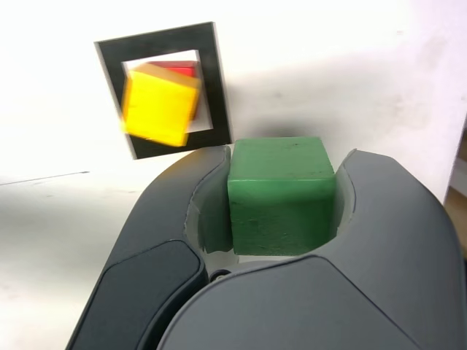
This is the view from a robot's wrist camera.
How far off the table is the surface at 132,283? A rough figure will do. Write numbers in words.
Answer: Two hundred ten millimetres
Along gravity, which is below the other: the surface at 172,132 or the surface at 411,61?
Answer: The surface at 411,61
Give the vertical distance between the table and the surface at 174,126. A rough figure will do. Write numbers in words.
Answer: Eighty-one millimetres
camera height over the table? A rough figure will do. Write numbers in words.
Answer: Two hundred fifty-seven millimetres
